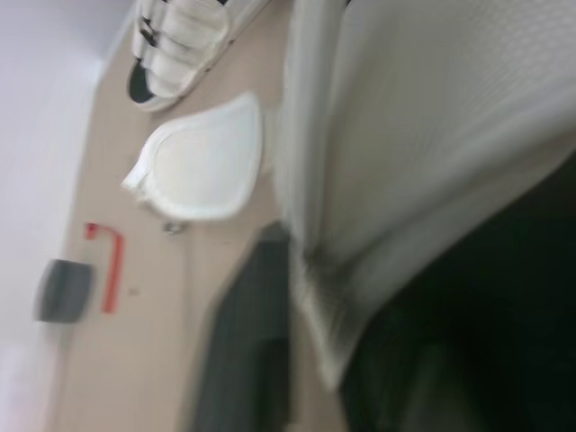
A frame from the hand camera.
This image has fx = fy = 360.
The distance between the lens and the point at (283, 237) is 7 cm.
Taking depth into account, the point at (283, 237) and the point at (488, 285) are 5 cm apart.
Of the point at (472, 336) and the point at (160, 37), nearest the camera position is the point at (472, 336).
